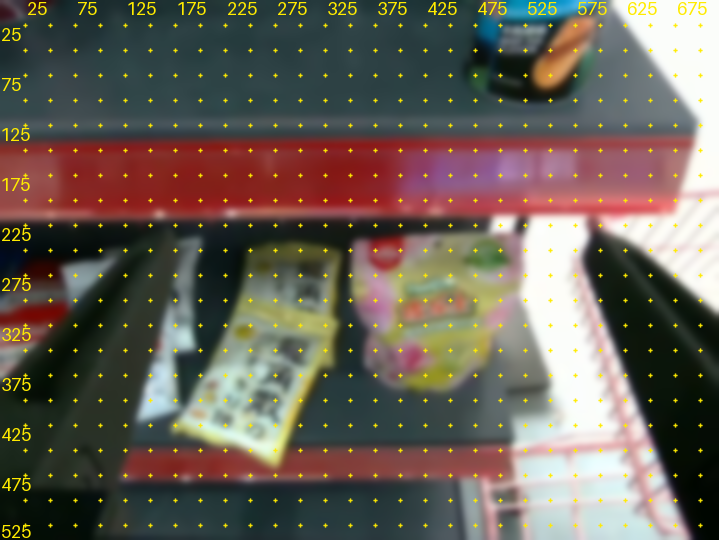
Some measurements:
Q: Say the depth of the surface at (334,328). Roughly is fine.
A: 27 in
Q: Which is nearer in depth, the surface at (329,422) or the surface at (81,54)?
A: The surface at (81,54)
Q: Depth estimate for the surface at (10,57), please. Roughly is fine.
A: 12 in
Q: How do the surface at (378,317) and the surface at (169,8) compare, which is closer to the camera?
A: The surface at (169,8)
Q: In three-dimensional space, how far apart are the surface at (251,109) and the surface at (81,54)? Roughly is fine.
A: 5 in
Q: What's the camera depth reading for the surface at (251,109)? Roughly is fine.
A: 11 in
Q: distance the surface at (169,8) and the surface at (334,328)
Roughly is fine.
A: 17 in
